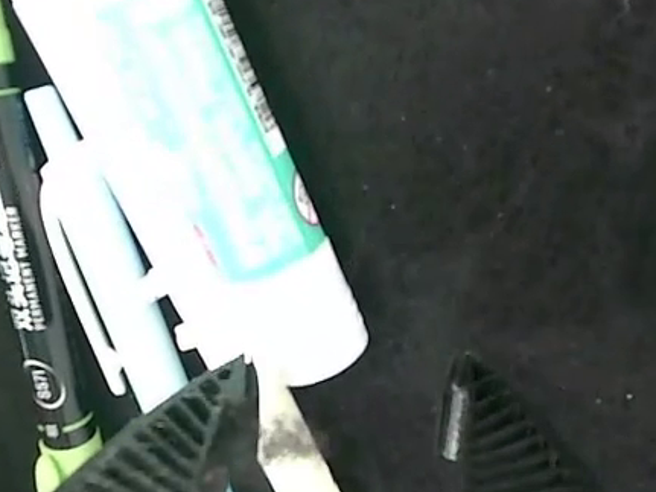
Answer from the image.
Q: Find the real distance, not the image one, between the pens at (119, 311) and the tube at (195, 128). Give it in mm. A rough figure will do. Digits only.
A: 41
Q: I'd like the distance from the camera to the tube at (195, 128). Give it in mm. A rough figure will do. Digits only.
A: 109
Q: I need to know: is the pens at (119, 311) over 200 mm from the camera? Reply YES or NO.
A: NO
Q: How far do you reckon pixel (349, 437) is from pixel (565, 76)? Give it in mm. A rough figure will do. Digits only.
A: 84
